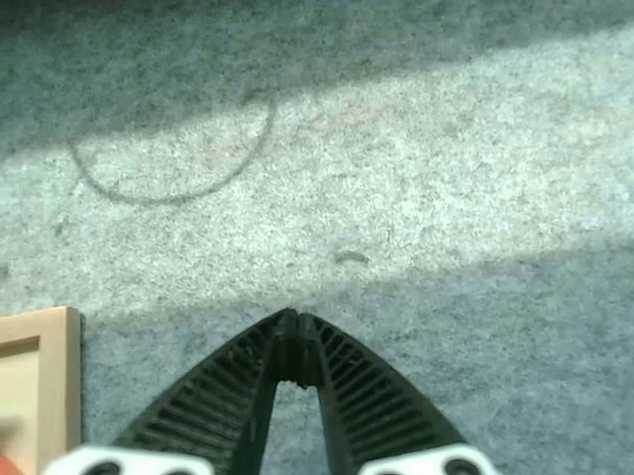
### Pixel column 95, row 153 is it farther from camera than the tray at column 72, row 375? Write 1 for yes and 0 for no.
1

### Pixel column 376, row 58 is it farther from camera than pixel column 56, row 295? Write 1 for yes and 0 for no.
1

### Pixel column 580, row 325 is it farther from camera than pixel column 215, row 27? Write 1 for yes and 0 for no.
0

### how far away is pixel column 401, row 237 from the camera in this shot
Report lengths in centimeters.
Maybe 16.7 centimetres.

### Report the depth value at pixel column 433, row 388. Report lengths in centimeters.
Estimated at 14.8 centimetres.

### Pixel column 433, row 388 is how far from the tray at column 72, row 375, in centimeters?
Estimated: 12.3 centimetres.

